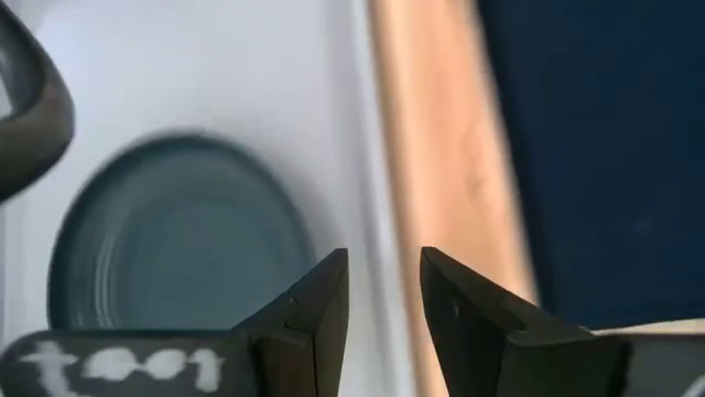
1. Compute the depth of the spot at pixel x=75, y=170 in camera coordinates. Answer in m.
0.290m
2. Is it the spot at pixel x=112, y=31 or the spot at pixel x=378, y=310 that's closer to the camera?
the spot at pixel x=378, y=310
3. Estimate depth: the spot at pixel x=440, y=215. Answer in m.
0.215m
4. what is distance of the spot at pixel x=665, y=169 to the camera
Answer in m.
0.185m
